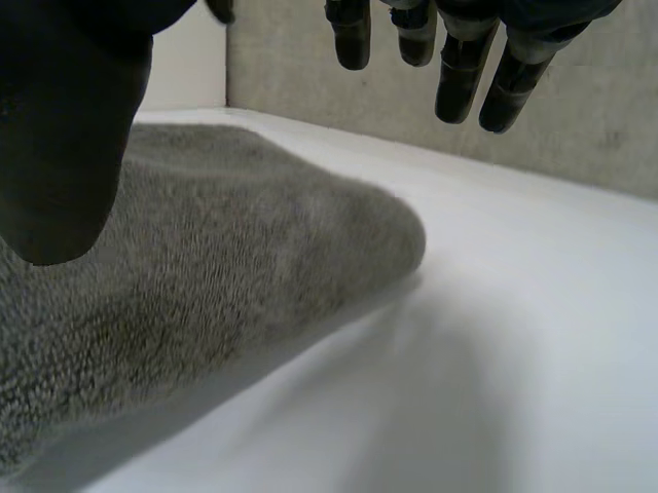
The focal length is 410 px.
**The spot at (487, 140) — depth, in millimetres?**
667 mm

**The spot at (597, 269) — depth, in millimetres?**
327 mm

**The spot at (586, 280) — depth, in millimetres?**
306 mm

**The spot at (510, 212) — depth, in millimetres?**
438 mm

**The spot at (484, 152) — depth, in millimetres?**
675 mm

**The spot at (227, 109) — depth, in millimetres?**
932 mm

